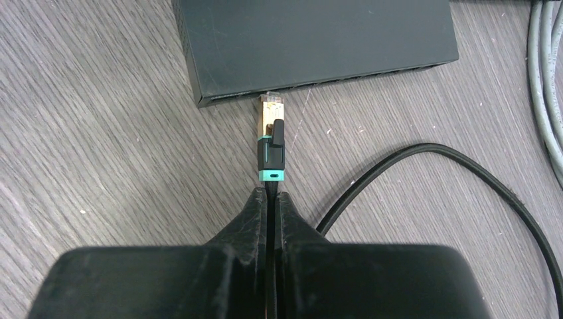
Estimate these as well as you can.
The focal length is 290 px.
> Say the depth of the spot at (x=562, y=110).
0.251 m or so.
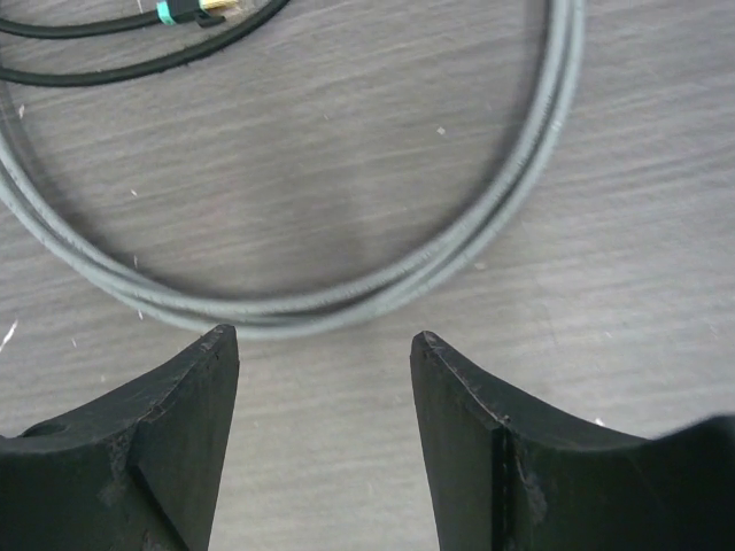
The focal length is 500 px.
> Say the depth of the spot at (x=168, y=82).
0.237 m or so.
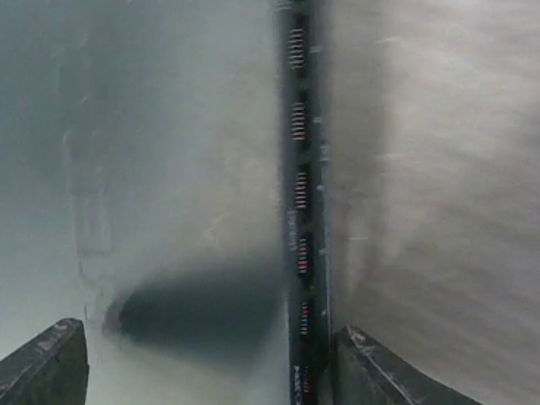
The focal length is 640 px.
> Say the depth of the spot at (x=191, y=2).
0.127 m or so.
